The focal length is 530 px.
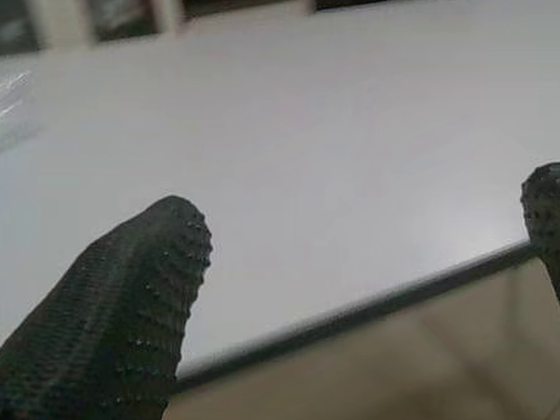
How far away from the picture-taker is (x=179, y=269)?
87 millimetres

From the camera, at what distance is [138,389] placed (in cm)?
7.3

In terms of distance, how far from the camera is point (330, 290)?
9.42 inches

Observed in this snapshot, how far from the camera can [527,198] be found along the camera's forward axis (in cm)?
9.7

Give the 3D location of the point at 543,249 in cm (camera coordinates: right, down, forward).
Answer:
(4.8, 0.7, 9.2)

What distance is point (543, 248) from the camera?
9.2cm

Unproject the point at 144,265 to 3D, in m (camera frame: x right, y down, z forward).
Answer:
(-0.019, 0.008, 0.076)

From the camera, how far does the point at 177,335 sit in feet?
0.286

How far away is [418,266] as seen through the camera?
0.245 metres

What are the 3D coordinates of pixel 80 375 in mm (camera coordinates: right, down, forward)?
(-22, 18, 62)

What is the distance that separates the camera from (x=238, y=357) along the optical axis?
0.217 metres

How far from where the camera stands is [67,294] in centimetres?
7.0
